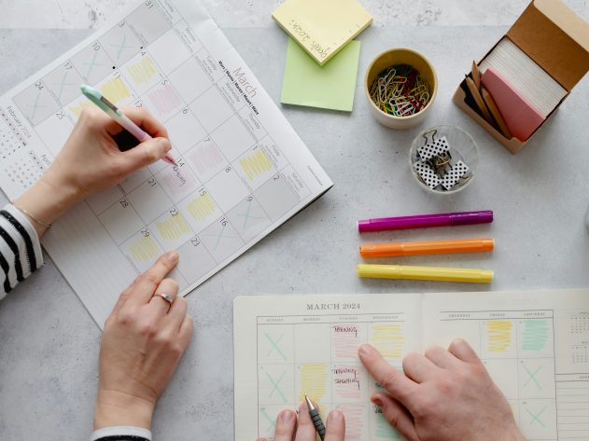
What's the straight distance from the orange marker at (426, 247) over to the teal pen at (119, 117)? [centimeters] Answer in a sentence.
The orange marker at (426, 247) and the teal pen at (119, 117) are 32.7 centimeters apart.

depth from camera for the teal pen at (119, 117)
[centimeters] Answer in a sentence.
The teal pen at (119, 117) appears at a camera distance of 81.2 centimeters.

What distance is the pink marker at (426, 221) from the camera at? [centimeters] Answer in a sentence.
The distance between the lens and the pink marker at (426, 221) is 87.4 centimeters.

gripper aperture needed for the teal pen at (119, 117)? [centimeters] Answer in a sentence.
A gripper closing on the teal pen at (119, 117) needs an opening of about 1.0 centimeters.

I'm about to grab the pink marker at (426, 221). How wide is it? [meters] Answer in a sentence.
The real width of the pink marker at (426, 221) is roughly 0.012 meters.

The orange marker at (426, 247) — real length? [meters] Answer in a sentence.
The true length of the orange marker at (426, 247), not its pixel size, is 0.139 meters.

